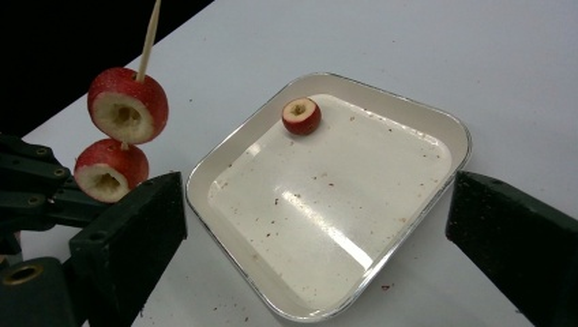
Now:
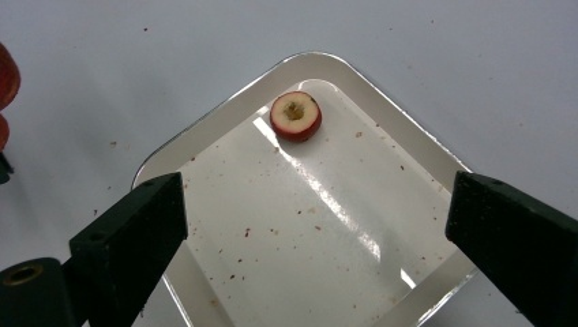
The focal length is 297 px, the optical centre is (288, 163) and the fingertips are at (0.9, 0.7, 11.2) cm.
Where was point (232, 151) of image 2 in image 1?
[259, 153]
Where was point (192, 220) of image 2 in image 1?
[234, 204]
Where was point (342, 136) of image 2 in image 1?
[340, 123]
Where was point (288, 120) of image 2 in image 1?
[295, 116]
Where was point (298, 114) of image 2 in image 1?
[302, 110]
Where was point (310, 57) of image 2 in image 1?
[307, 78]
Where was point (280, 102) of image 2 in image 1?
[287, 107]
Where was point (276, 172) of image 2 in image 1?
[293, 157]
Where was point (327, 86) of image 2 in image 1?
[324, 96]
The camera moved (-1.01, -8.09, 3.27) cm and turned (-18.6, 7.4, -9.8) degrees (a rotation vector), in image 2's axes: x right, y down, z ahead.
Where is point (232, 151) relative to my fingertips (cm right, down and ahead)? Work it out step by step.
Same point in image 1: (259, 153)
Lens distortion: small
Without the rotation = (259, 153) rotated by (18.6, -7.4, 9.8) degrees = (227, 42)
Disparity in y = 42 - 151 = -109 px
Pixels from centre = 42 - 163 = -121 px
Depth = (focal length * move down - pixels from centre * move ahead) / disparity = (297 * (-8.09) - (-121) * 3.27) / (-109) = (-2402.73 - (-395.67)) / (-109) = -2007.06 / (-109) = 18.4 cm
Right of the camera = (x - centre x) * depth / focal length = (232 - 288) * 18.4 / 297 = -3.5 cm
Down from the camera = (y - centre y) * depth / focal length = (151 - 163) * 18.4 / 297 = -0.7 cm
Offset = (right, down, depth) - fingertips = (-3.5, -0.7, 18.4) - (0.9, 0.7, 11.2) = (-4.4, -1.4, 7.2) cm
Between the fingers? no
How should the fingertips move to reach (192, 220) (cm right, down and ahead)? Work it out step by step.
Same point in image 1: (234, 204)
Lens distortion: small
Without the rotation = (234, 204) rotated by (18.6, -7.4, 9.8) degrees = (194, 93)
Disparity in y = 93 - 220 = -127 px
Pixels from centre = 93 - 163 = -70 px
Depth = (focal length * move down - pixels from centre * move ahead) / disparity = (297 * (-8.09) - (-70) * 3.27) / (-127) = (-2402.73 - (-228.9)) / (-127) = -2173.83 / (-127) = 17.1 cm
Right of the camera = (x - centre x) * depth / focal length = (192 - 288) * 17.1 / 297 = -5.5 cm
Down from the camera = (y - centre y) * depth / focal length = (220 - 163) * 17.1 / 297 = 3.3 cm
Offset = (right, down, depth) - fingertips = (-5.5, 3.3, 17.1) - (0.9, 0.7, 11.2) = (-6.4, 2.6, 5.9) cm
Between the fingers? no
